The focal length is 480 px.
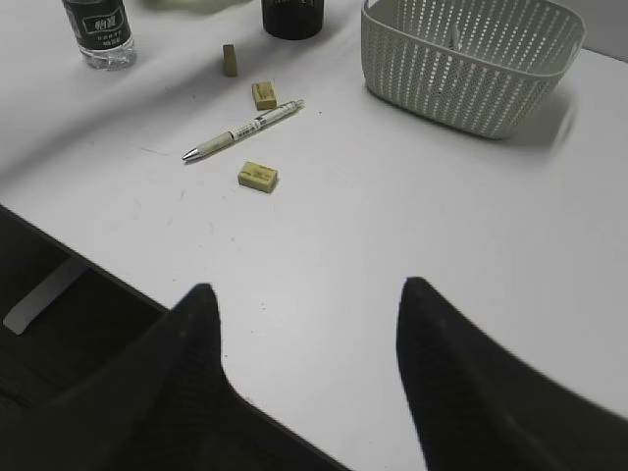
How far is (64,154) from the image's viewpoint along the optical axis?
1.519 feet

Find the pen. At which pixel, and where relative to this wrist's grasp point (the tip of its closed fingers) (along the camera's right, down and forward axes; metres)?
[243, 130], offset (-0.071, -0.112, 0.360)

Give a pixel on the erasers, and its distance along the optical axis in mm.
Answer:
[257,177], 439 mm

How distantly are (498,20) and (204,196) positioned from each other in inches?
14.95

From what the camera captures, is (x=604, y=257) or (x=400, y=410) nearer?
(x=400, y=410)

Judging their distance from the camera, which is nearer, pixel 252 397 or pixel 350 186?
pixel 252 397

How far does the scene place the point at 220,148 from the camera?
475mm

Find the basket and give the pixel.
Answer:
(471,64)

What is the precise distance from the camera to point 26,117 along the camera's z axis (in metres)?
0.49

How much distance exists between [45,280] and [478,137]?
1036 millimetres

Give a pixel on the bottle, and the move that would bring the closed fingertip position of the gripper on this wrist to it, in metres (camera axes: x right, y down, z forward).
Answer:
(99, 29), offset (-0.223, -0.220, 0.383)

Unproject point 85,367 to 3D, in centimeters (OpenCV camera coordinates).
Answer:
(-48.9, 31.9, 103.2)

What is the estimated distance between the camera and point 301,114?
1.685 feet

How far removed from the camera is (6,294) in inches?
44.24

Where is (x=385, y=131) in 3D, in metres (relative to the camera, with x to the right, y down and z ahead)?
(0.072, -0.089, 0.501)

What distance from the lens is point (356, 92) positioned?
540mm

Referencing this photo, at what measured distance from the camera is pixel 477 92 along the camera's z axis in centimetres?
45.5

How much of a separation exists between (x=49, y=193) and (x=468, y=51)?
0.48m

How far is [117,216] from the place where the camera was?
42.0 centimetres

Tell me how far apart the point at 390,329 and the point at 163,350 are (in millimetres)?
294
